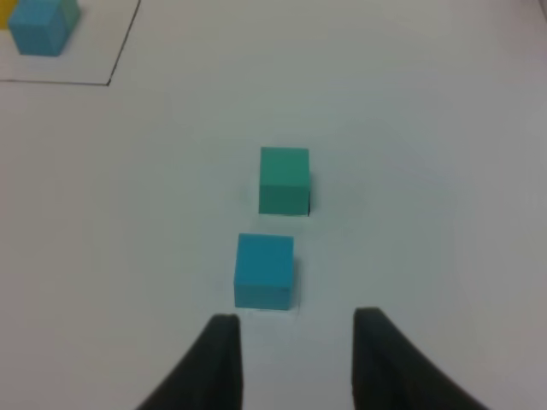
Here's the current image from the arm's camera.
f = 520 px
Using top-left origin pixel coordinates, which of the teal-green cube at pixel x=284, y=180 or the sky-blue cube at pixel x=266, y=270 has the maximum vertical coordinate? The sky-blue cube
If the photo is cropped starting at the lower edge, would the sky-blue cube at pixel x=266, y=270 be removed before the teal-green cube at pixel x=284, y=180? Yes
